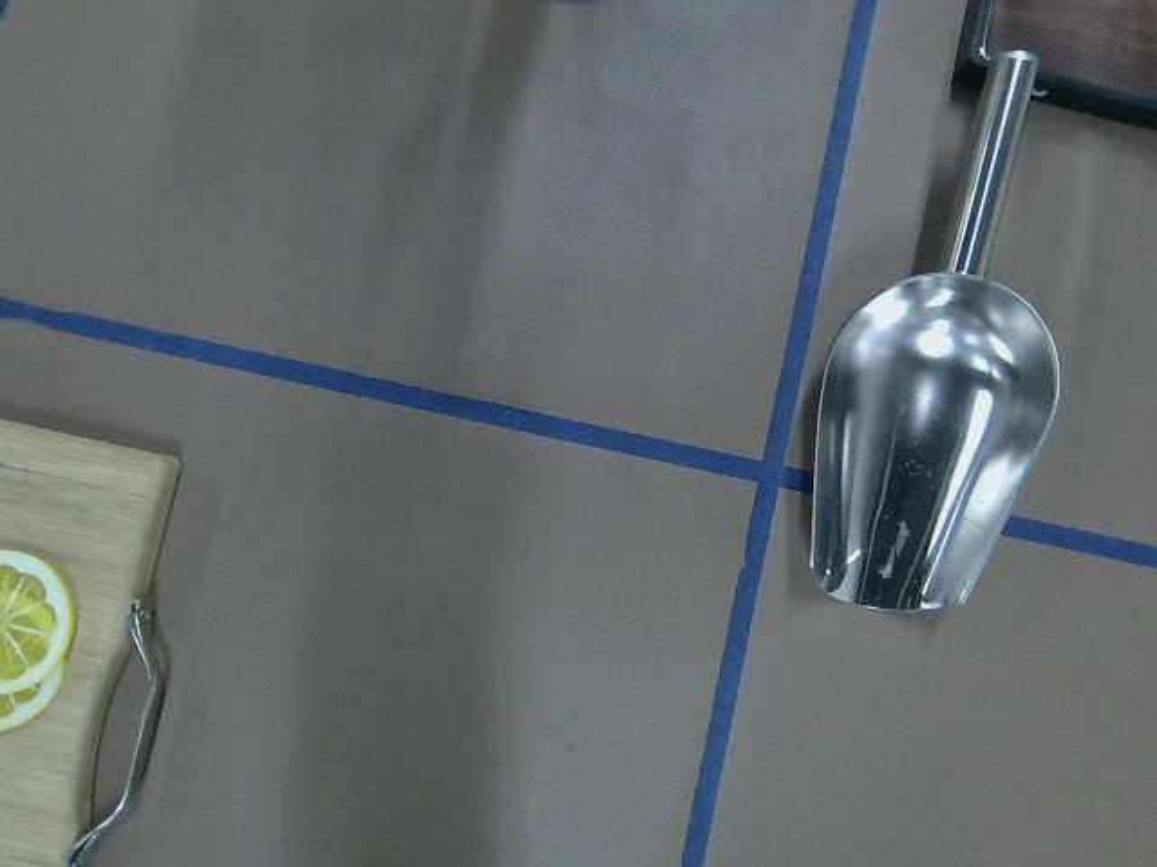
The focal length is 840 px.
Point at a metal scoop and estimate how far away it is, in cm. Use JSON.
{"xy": [935, 452], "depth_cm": 34.8}
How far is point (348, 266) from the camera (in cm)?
38.4
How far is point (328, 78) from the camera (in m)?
0.39
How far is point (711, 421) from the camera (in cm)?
38.3
